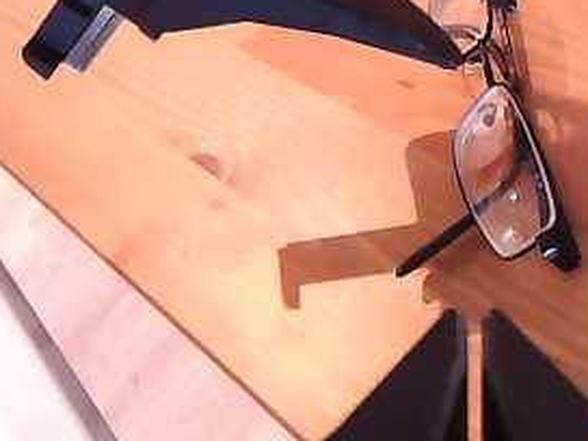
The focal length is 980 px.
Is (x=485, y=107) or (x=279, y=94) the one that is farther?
(x=279, y=94)

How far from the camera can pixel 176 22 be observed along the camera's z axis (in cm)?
25.3

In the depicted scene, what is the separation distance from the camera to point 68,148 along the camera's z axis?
1.268 feet

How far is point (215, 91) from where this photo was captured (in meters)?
0.37

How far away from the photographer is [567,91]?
0.29m

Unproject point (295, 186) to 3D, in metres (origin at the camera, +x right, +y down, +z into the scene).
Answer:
(0.000, -0.011, 0.319)

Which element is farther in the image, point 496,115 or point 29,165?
point 29,165

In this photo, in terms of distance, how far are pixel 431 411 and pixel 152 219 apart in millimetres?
249

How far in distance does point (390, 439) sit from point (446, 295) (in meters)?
0.18

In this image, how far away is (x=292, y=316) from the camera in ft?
0.95

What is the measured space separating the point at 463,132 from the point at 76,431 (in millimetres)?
138

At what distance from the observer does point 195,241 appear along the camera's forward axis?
0.33 meters

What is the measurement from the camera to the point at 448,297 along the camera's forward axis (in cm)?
26.8

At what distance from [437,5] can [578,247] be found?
11.8 cm

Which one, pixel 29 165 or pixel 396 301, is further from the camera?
pixel 29 165

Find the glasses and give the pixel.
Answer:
(504, 174)

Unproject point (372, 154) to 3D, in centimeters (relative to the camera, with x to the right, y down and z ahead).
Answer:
(2.5, -2.1, 31.1)

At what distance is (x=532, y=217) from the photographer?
268mm
